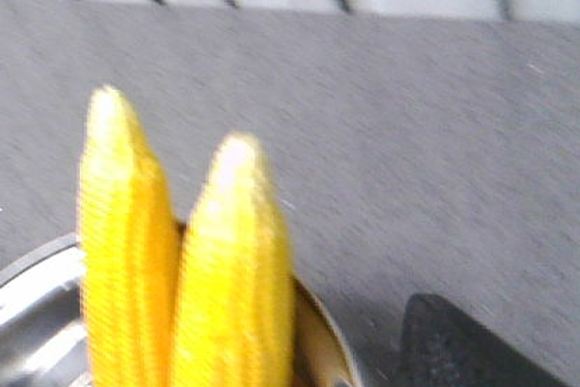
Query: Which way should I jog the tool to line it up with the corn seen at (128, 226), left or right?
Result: I'm going with left.
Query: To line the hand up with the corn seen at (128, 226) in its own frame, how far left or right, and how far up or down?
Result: It's 0.029 meters to the left and 0.056 meters down in the gripper's frame.
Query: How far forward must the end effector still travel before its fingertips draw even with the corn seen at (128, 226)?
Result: It's 0.164 meters.
